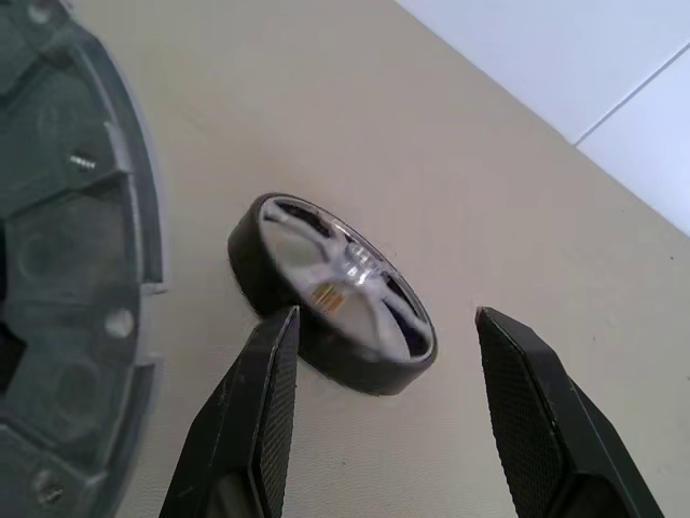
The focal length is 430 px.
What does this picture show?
Two black gripper fingers reach toward a round black-rimmed object with a shiny, reflective face on a beige surface, with part of a large grey curved piece at the left.

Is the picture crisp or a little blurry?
A little blurry

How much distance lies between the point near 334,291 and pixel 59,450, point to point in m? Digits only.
0.114

